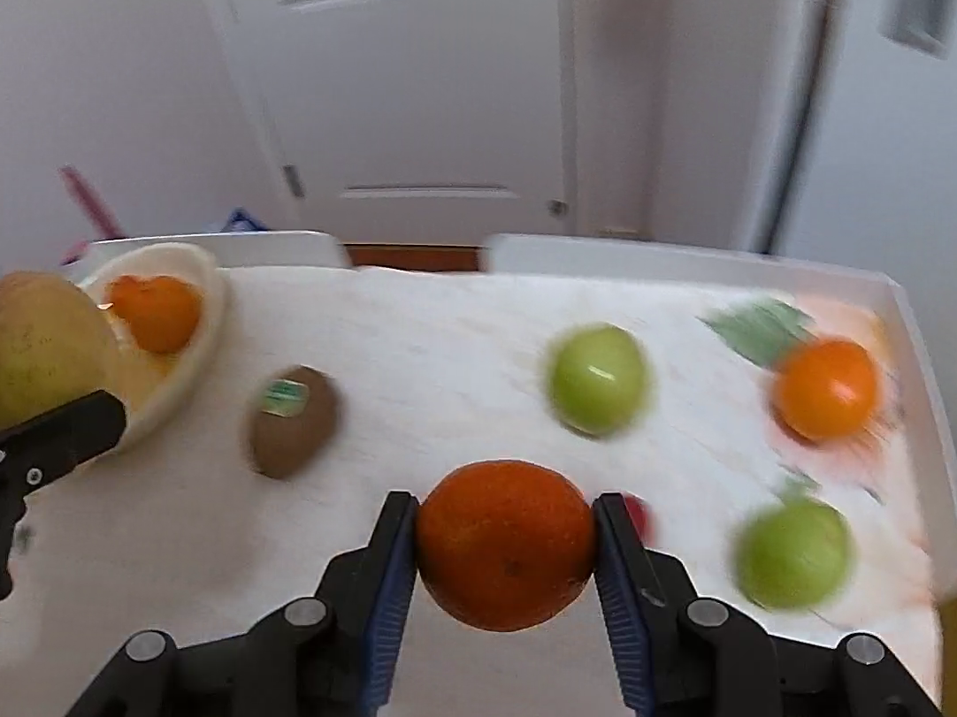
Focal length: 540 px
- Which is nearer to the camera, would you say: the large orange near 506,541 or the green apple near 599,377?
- The large orange.
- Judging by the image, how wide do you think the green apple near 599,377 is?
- 4.9 cm.
